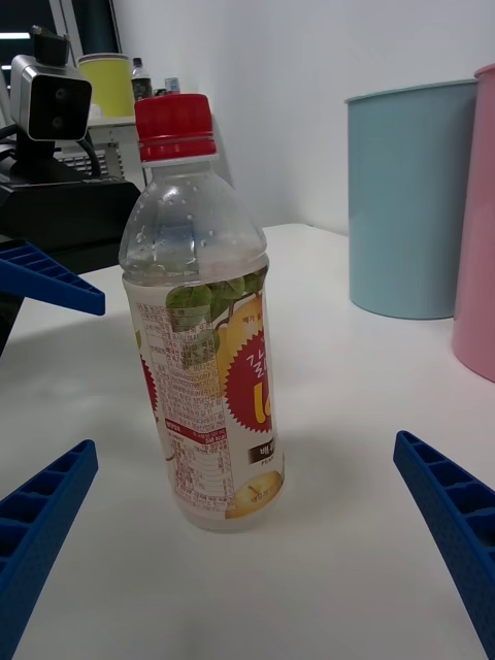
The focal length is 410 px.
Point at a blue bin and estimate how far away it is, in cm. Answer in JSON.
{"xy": [407, 168], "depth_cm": 37.3}
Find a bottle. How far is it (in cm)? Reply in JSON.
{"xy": [195, 275], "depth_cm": 15.9}
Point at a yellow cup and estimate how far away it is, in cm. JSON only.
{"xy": [110, 78], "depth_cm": 147.2}
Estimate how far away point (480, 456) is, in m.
0.25
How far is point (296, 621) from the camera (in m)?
0.17
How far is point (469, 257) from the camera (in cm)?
32.1
